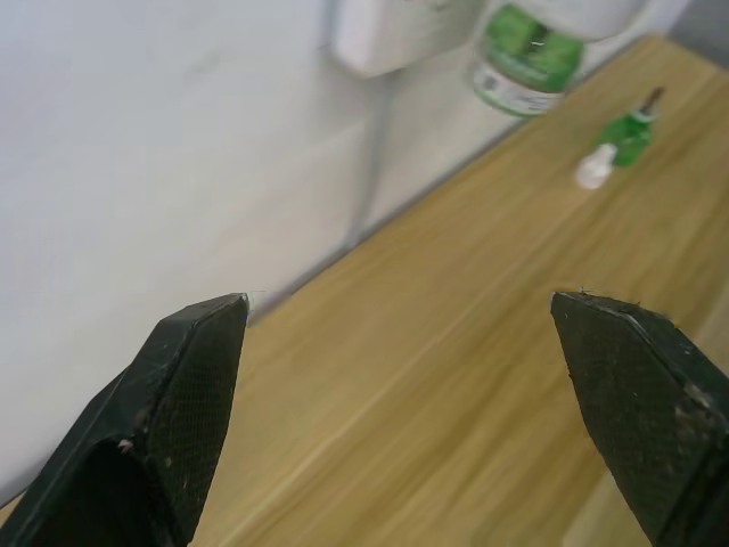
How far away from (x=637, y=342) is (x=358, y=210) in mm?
286

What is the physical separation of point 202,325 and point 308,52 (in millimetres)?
159

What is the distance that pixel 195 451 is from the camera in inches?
2.81

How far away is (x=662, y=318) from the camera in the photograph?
0.07 meters

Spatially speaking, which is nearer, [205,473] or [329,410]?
[205,473]

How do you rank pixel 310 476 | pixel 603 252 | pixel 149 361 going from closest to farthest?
pixel 149 361 → pixel 310 476 → pixel 603 252

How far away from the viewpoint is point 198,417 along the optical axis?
7.3cm

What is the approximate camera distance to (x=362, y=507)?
283 mm

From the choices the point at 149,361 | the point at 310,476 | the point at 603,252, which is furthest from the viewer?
the point at 603,252

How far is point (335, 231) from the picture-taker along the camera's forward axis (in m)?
0.34

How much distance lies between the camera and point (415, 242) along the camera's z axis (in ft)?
1.26

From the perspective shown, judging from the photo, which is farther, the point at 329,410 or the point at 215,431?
the point at 329,410

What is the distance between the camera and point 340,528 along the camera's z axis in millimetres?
276

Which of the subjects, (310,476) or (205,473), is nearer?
(205,473)

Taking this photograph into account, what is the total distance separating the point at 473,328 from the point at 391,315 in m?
0.07

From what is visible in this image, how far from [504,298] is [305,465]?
0.20 metres

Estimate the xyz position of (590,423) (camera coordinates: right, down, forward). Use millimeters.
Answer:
(44, 30, 87)

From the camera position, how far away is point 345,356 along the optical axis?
333 mm

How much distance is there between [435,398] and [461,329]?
0.192 ft

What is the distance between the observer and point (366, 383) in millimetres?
324

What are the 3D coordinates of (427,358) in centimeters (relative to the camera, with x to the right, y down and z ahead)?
(4.8, 6.5, 33.7)

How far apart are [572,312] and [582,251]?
32.9 centimetres

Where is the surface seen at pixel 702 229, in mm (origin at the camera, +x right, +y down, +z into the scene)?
(314, -38, 412)
